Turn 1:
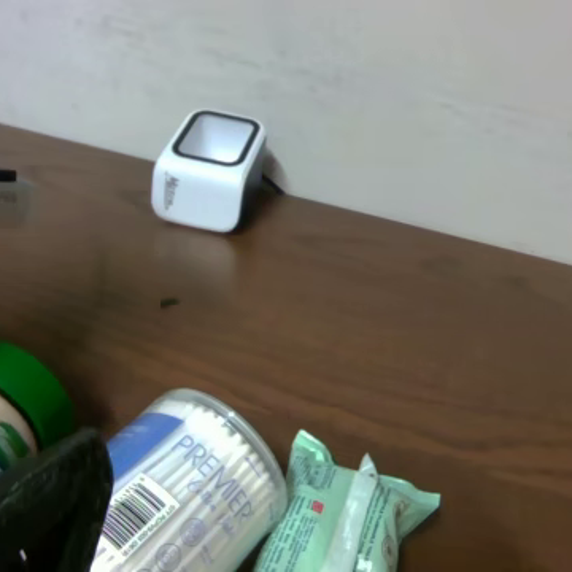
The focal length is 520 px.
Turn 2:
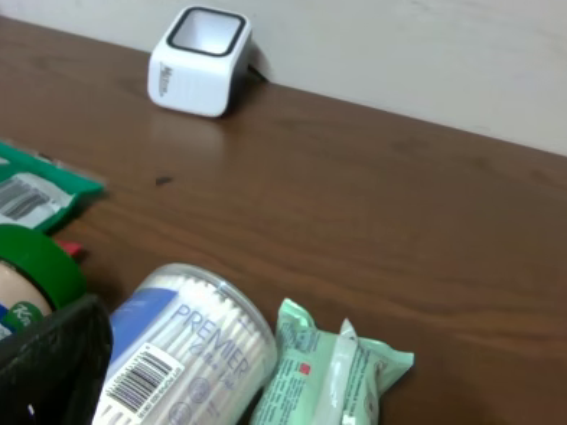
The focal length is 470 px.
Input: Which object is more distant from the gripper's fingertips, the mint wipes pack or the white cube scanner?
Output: the white cube scanner
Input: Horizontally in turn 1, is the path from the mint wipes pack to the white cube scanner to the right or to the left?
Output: left
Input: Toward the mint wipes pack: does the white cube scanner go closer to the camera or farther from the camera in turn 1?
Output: closer
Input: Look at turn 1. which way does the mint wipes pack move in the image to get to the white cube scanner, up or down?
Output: up
